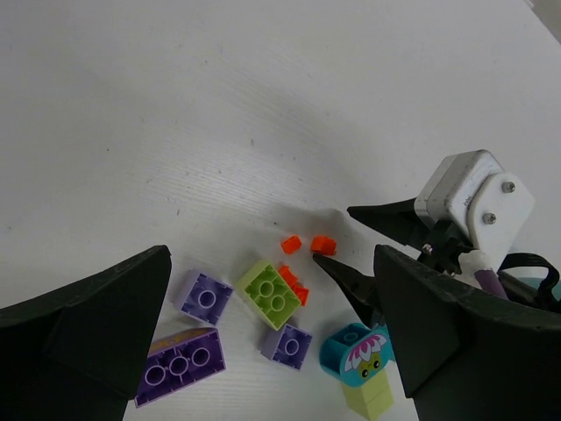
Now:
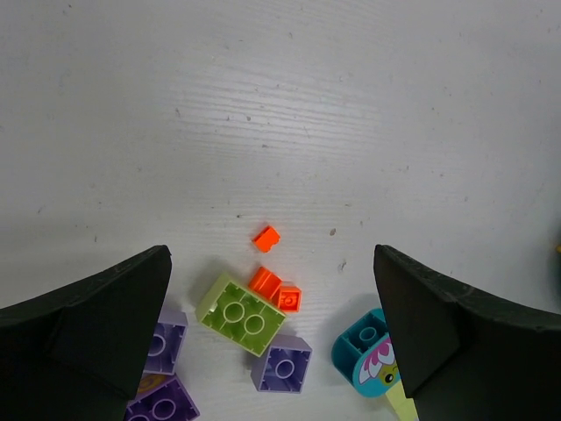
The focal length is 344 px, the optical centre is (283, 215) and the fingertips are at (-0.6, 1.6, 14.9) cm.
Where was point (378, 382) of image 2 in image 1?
[356, 375]
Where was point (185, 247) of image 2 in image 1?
[230, 237]
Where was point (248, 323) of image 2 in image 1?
[273, 301]
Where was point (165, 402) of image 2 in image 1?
[203, 350]
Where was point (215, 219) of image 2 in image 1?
[256, 221]
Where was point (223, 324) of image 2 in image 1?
[257, 296]
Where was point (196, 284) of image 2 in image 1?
[236, 266]
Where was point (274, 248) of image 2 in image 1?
[295, 253]
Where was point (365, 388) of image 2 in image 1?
[348, 377]
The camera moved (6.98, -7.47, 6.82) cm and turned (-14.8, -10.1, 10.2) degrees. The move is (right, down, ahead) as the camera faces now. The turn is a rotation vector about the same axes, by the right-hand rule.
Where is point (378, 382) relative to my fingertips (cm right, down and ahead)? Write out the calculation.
Same point in image 1: (356, 375)
Lens distortion: small
Corrected for the turn = (356, 375) rotated by (14.8, 10.1, -10.2) degrees = (434, 263)
Shift in y = 263 - 382 = -119 px
Pixels from centre = 263 - 215 = 48 px
Depth = (focal length * move down - pixels from centre * move ahead) / shift = (344 * (-7.47) - 48 * 6.82) / (-119) = (-2569.68 - 327.36) / (-119) = -2897.04 / (-119) = 24.3 cm
Right of the camera ~ 6.8 cm
Down from the camera ~ 12.0 cm
Offset = (right, down, depth) - fingertips = (6.8, 12.0, 24.3) - (-0.6, 1.6, 14.9) = (7.4, 10.4, 9.4) cm
Is that point where the fingertips would close? no
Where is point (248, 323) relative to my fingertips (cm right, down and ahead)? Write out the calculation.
Same point in image 1: (273, 301)
Lens distortion: small
Corrected for the turn = (273, 301) rotated by (14.8, 10.1, -10.2) degrees = (341, 206)
Shift in y = 206 - 323 = -117 px
Pixels from centre = 206 - 215 = -9 px
Depth = (focal length * move down - pixels from centre * move ahead) / shift = (344 * (-7.47) - (-9) * 6.82) / (-117) = (-2569.68 - (-61.38)) / (-117) = -2508.3 / (-117) = 21.4 cm
Right of the camera = (x - centre x) * depth / focal length = (248 - 283) * 21.4 / 344 = -2.2 cm
Down from the camera = (y - centre y) * depth / focal length = (323 - 215) * 21.4 / 344 = 6.7 cm
Offset = (right, down, depth) - fingertips = (-2.2, 6.7, 21.4) - (-0.6, 1.6, 14.9) = (-1.6, 5.1, 6.5) cm
Is that point where the fingertips would close? no
